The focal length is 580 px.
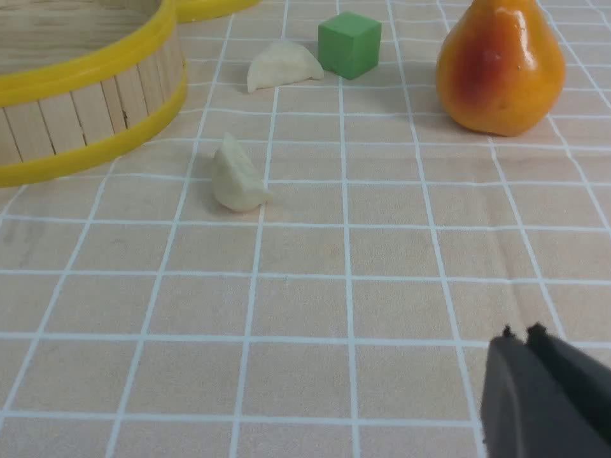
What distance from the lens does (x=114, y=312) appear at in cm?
27.9

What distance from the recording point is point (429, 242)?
12.46 inches

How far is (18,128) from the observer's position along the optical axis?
1.079 ft

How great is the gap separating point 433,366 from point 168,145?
0.740 ft

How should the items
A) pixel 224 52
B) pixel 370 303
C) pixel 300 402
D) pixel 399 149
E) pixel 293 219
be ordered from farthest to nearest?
pixel 224 52 > pixel 399 149 > pixel 293 219 > pixel 370 303 > pixel 300 402

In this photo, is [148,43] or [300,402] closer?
[300,402]

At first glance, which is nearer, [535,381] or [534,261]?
[535,381]

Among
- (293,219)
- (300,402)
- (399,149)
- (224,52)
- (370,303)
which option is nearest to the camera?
(300,402)

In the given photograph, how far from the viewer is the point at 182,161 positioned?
37.0 centimetres

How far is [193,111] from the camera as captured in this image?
1.366 ft

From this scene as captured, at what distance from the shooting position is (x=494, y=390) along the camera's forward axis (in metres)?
0.10

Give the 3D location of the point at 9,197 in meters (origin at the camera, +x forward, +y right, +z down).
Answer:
(0.343, -0.176, -0.019)

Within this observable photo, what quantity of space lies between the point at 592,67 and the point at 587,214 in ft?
0.62

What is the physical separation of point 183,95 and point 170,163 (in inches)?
3.07

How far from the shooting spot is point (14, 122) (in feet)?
1.07

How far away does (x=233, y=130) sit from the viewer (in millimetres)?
398

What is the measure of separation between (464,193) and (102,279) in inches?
8.34

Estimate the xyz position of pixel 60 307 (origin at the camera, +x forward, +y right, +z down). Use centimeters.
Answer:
(28.1, -12.0, 3.9)

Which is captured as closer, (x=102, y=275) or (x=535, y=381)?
(x=535, y=381)

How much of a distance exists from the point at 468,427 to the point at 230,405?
3.85 inches

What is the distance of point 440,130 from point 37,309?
10.79 inches

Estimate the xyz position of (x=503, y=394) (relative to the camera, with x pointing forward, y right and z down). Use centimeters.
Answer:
(9.1, 3.1, 2.6)

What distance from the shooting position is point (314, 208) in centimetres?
33.7
